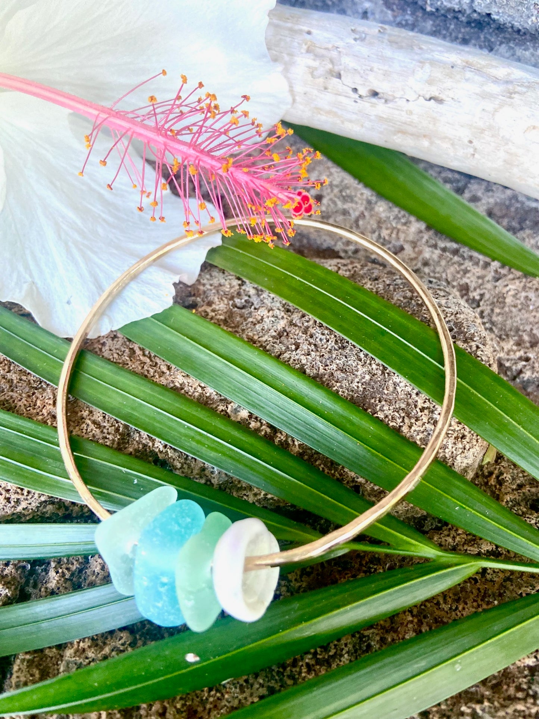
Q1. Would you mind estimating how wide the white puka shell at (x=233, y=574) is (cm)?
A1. ~1.0 cm

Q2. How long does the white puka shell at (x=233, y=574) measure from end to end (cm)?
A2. ~1.6 cm

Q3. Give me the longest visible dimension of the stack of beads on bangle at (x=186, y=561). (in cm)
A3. ~3.0 cm

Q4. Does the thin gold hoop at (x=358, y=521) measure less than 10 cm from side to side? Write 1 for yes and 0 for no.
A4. 1

